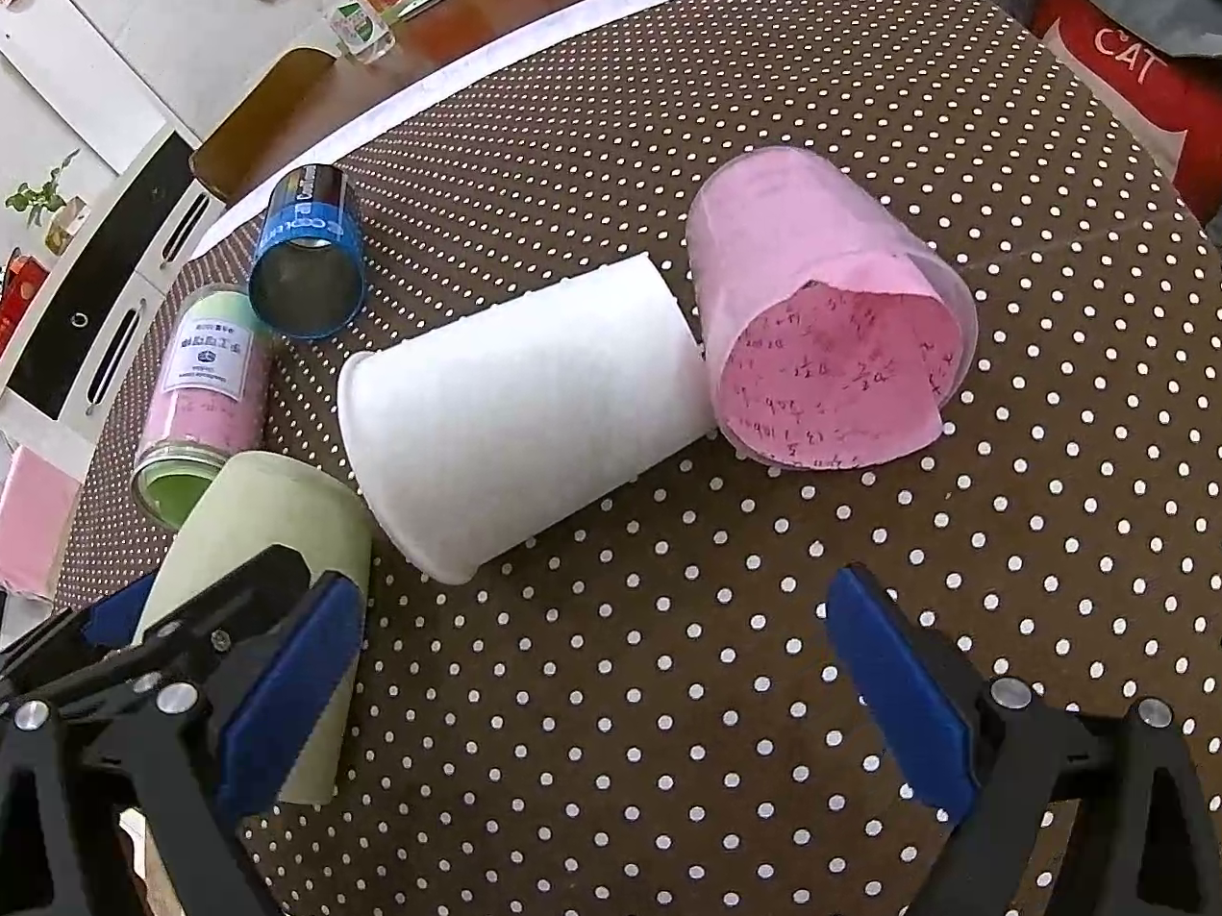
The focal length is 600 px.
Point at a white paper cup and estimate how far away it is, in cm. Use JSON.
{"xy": [496, 423], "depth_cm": 13.8}
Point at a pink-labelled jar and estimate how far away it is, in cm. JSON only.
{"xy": [208, 397], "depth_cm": 24.2}
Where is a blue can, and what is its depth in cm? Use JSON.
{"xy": [310, 262], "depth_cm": 28.3}
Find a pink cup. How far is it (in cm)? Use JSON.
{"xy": [838, 332], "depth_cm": 12.0}
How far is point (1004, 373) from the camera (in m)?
0.139
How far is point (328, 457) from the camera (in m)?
0.255
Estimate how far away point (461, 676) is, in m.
0.169
